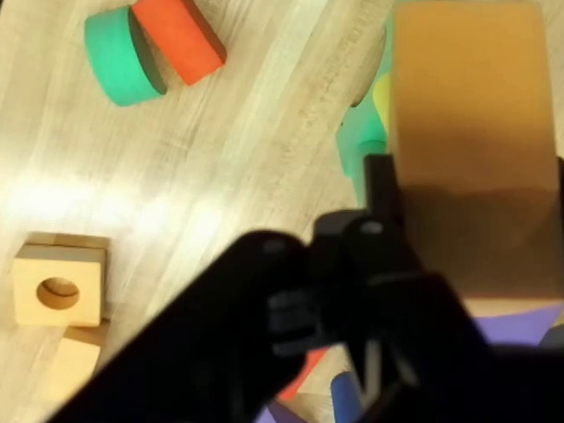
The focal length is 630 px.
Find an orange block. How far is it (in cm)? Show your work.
Location: (166, 11)
Opposite edges: (157, 47), (204, 17)
Size in pixels = √((204 − 157)² + (47 − 17)²) = 56 px
Actual size ≈ 4.3 cm
Depth = focal length × actual size ÷ size in pixels = 630 × 4.3 ÷ 56 = 48.4 cm
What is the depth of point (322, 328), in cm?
11.8
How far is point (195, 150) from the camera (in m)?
0.576
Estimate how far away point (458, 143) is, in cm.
15.4
